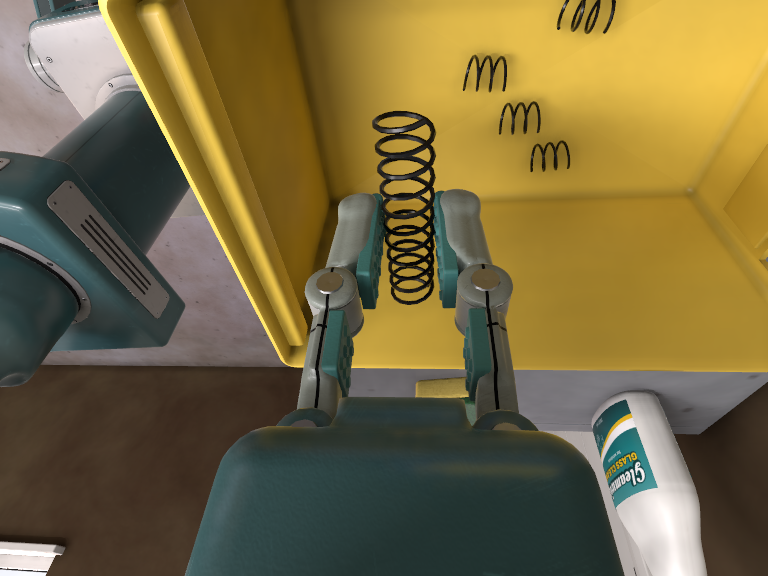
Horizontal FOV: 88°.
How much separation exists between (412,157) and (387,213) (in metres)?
0.017

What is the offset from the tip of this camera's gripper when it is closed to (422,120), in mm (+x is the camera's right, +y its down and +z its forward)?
(1, -23, -27)

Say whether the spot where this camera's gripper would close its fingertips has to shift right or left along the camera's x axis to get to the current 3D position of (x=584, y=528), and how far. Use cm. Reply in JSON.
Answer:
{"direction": "right", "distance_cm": 1.7}

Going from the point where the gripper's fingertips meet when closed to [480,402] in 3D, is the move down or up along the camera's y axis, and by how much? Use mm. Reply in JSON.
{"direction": "down", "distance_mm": 38}

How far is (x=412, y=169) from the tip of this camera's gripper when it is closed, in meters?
0.137

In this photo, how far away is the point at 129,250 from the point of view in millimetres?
495

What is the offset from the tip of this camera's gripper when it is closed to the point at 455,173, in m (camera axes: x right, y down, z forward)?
(0.036, -0.054, 0.125)

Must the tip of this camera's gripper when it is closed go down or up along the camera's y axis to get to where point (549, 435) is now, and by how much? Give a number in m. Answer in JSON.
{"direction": "down", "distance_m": 0.038}

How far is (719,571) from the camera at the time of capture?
483mm

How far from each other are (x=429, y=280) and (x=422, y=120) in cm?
5.7

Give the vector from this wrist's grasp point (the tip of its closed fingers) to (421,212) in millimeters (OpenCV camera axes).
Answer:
(3, -5, -8)

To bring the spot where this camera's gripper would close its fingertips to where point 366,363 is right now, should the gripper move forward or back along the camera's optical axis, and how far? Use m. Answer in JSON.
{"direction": "forward", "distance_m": 0.067}

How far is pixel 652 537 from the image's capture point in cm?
37.2

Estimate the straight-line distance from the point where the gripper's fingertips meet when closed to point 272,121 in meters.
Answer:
0.091

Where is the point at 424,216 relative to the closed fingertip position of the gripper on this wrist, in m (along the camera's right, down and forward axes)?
(0.005, -0.007, 0.007)

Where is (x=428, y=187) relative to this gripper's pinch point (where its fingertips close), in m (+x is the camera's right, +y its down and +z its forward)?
(0.004, -0.011, -0.012)

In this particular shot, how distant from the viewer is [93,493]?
188.9 cm

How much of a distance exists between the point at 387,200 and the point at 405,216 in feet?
0.039

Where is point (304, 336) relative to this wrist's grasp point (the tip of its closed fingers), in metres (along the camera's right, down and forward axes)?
(-0.045, 0.039, 0.073)

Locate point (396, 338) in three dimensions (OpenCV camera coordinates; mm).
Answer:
(6, 24, 194)
